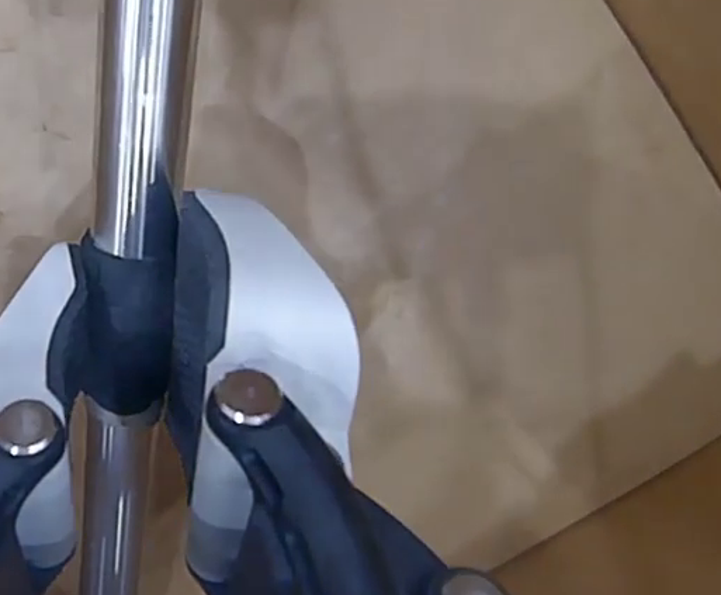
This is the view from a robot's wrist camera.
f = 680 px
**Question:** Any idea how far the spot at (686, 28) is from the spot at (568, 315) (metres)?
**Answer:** 0.071 m.

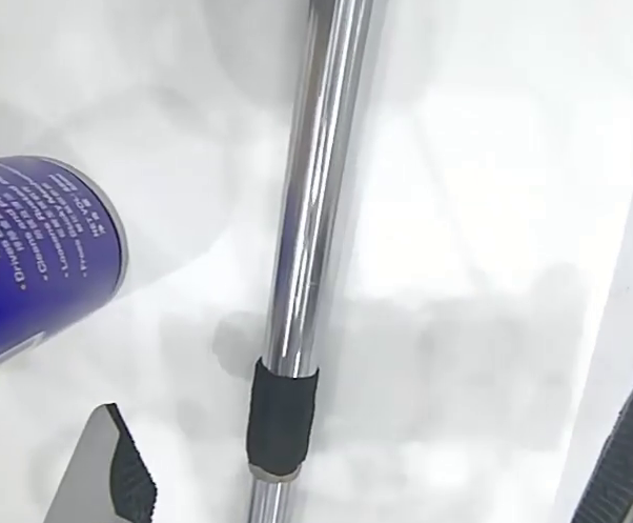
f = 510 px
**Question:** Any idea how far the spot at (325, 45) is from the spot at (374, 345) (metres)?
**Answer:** 0.081 m.

